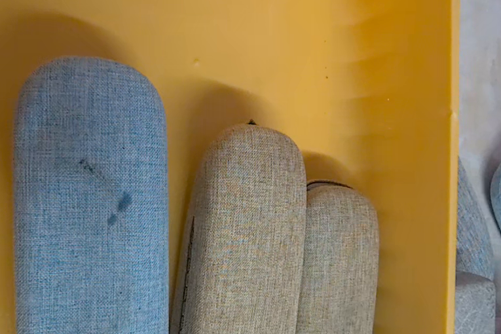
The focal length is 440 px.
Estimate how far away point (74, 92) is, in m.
0.163
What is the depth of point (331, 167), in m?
0.274
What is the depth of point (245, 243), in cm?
19.9
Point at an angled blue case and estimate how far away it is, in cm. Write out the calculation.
Location: (90, 117)
Endpoints: (14, 267), (167, 267)
Apparent size = 167 - 14 = 153 px
Actual size ~ 5.6 cm
Depth = focal length * actual size / apparent size = 440 * 5.6 / 153 = 16.1 cm
